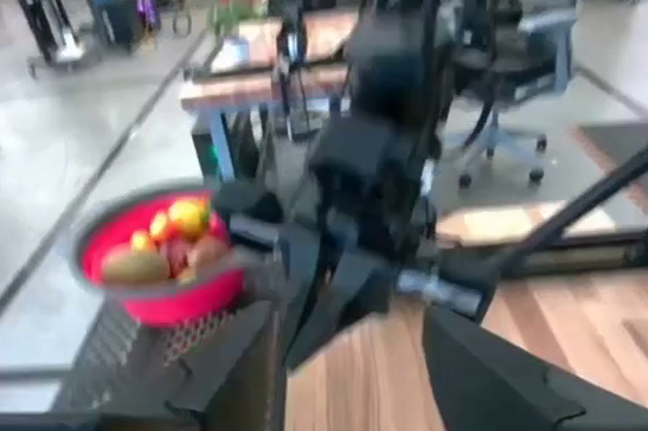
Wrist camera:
| L/R of the bowl located at 171,303 w.r.t. gripper | Left. |
| the bowl located at 171,303 camera distance | 0.437 metres. |
